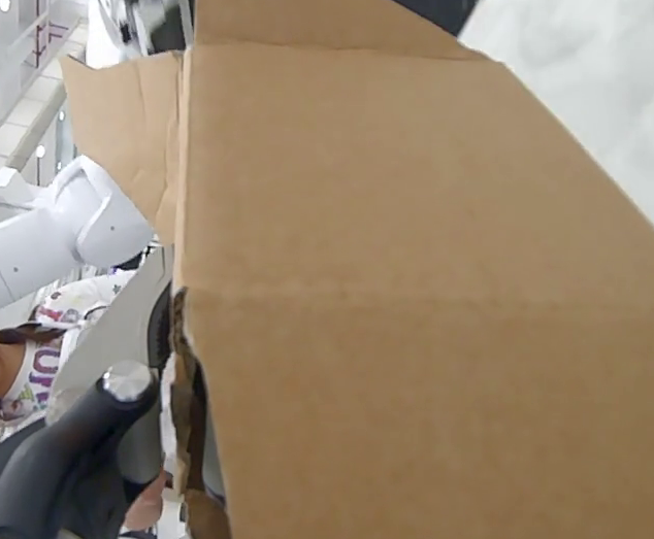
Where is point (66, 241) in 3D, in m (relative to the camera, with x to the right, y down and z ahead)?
(-0.273, -0.031, 0.476)

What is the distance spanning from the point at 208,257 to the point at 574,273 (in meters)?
0.055

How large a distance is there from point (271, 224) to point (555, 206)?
0.049 m

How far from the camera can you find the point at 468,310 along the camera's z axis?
0.239ft

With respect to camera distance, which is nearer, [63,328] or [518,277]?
[518,277]

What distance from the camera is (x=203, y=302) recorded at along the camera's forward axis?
0.209 ft

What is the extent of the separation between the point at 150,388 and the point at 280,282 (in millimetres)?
30

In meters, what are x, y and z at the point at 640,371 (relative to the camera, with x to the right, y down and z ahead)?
(0.042, 0.013, 0.075)

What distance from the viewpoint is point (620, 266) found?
8.5cm

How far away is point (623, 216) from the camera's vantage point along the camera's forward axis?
0.093 metres

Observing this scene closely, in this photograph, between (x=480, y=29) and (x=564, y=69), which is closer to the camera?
(x=564, y=69)

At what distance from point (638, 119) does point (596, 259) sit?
0.190 metres

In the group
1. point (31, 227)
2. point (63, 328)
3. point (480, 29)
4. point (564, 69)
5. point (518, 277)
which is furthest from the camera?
point (63, 328)

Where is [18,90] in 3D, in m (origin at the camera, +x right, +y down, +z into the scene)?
(-4.002, -2.395, 5.571)

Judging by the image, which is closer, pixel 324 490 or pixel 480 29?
pixel 324 490

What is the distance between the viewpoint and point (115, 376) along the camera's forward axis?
0.079 meters

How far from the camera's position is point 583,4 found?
0.268 metres

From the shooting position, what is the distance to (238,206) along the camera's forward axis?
77 millimetres

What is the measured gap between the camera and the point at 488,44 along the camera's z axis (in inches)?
13.35

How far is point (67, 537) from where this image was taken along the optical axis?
0.058 m

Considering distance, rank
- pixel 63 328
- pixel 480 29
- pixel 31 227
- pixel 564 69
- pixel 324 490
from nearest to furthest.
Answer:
pixel 324 490
pixel 564 69
pixel 480 29
pixel 31 227
pixel 63 328

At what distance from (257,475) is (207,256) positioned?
30mm
